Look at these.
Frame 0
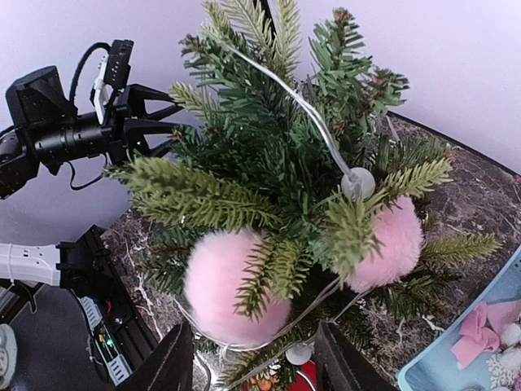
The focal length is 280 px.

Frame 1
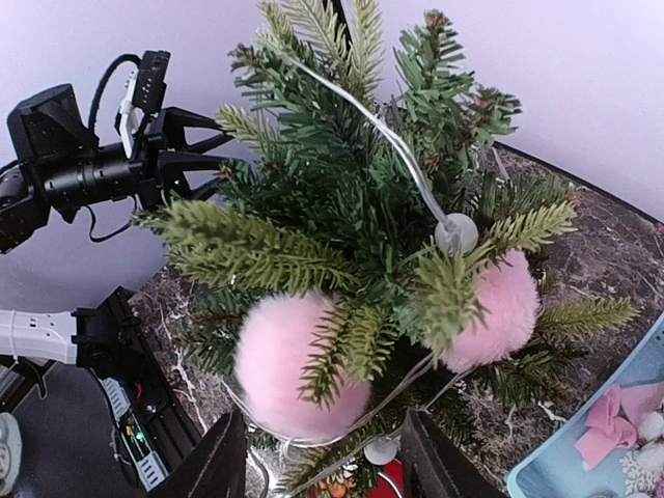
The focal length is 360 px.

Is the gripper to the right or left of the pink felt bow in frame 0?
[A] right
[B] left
[B]
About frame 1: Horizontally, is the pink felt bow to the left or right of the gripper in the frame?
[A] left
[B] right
[B]
